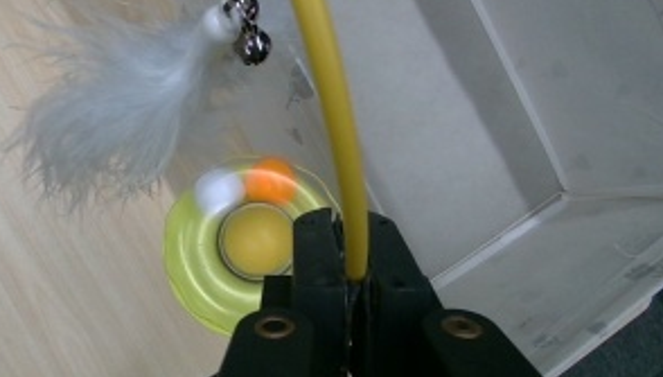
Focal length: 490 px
[request] What's the z-distance of the surface at x=375, y=145 from the camera?
[reply] approximately 47.1 centimeters
[request] I need to know which of the surface at x=576, y=109 and the surface at x=276, y=317 is farther from the camera.
[reply] the surface at x=576, y=109
[request] How far from the camera would you say the surface at x=163, y=204 is?
[reply] approximately 41.7 centimeters
[request] Find out if the surface at x=37, y=265 is farther than 30 centimeters from the camera
Return a boolean.
[reply] true
[request] What's the z-distance of the surface at x=386, y=104 from the camera?
[reply] approximately 47.7 centimeters
[request] Could you estimate how far the surface at x=657, y=353 is from the camera?
[reply] approximately 132.5 centimeters
[request] If you stretched a string from the surface at x=276, y=317 straight to the surface at x=375, y=145, how long would it be?
[reply] approximately 40.3 centimeters
